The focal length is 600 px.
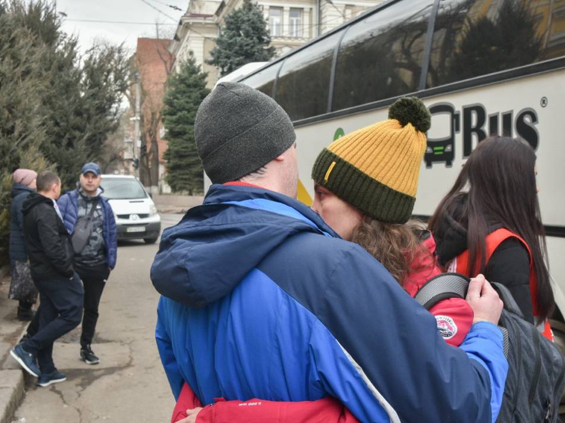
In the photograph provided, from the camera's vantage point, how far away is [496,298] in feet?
5.00

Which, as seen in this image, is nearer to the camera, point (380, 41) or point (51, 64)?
point (380, 41)

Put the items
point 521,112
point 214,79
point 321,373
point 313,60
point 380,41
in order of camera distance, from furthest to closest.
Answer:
point 214,79
point 313,60
point 380,41
point 521,112
point 321,373

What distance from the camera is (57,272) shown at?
16.5ft

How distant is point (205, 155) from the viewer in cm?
151

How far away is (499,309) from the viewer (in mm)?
1517

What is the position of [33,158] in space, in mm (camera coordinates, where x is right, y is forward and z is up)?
(-3516, 8462, 747)

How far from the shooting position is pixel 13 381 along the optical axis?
4823 mm

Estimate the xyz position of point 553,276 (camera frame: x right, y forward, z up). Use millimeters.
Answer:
(1669, 3734, -403)

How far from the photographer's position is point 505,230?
2.46 m

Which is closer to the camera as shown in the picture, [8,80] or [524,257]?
[524,257]

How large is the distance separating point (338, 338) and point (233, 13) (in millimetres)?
28253

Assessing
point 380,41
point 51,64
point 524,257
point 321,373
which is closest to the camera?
point 321,373

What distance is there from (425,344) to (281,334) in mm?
282

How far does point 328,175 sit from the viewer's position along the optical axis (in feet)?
6.15

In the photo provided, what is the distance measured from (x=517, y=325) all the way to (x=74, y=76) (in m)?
13.5

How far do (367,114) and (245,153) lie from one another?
16.4 feet

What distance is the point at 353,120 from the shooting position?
6.55m

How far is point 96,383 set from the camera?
5.38m

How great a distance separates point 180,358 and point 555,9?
12.2 feet

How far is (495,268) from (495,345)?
1094 mm

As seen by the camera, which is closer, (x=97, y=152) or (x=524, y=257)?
(x=524, y=257)

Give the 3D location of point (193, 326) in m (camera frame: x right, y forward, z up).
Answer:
(-0.20, 1.36, -0.26)
